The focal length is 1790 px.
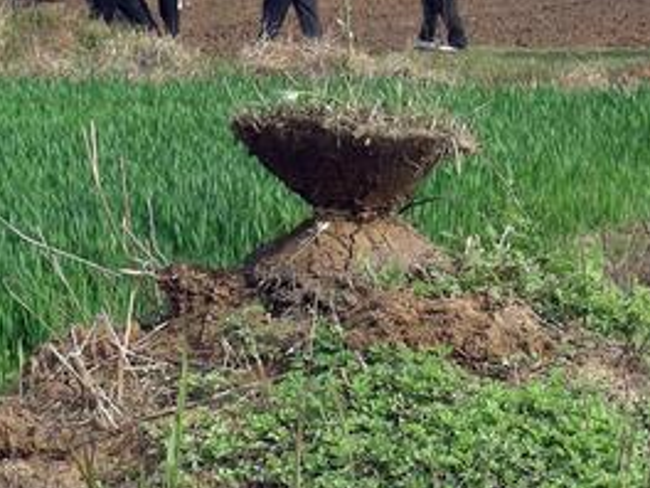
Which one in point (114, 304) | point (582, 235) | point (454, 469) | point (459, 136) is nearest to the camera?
point (454, 469)

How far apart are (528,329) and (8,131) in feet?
20.1

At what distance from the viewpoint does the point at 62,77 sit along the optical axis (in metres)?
13.4

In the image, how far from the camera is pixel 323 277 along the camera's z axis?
429cm

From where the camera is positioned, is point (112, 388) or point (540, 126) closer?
point (112, 388)

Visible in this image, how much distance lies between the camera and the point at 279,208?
23.9 feet

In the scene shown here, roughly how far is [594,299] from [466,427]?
91cm

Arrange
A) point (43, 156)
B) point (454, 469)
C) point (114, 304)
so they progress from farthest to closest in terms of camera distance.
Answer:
point (43, 156), point (114, 304), point (454, 469)

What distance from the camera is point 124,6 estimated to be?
49.7ft

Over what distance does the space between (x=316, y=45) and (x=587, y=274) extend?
29.7ft

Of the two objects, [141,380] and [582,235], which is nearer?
[141,380]

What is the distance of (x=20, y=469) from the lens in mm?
3587

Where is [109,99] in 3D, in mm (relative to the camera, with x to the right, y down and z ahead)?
(-1383, -928, 11562)

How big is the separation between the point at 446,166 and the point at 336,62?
4859 mm

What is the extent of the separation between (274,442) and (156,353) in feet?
2.10

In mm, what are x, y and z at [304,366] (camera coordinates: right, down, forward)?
(-45, 266, 3924)

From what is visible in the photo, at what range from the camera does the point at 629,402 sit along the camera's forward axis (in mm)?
3874

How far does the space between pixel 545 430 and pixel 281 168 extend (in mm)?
1305

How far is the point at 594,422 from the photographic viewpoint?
11.9 ft

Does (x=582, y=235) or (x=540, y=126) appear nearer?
(x=582, y=235)

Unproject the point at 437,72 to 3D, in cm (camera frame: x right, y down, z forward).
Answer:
(85, -130, 1351)

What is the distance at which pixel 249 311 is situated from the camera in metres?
4.16

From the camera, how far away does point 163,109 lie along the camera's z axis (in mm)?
10652
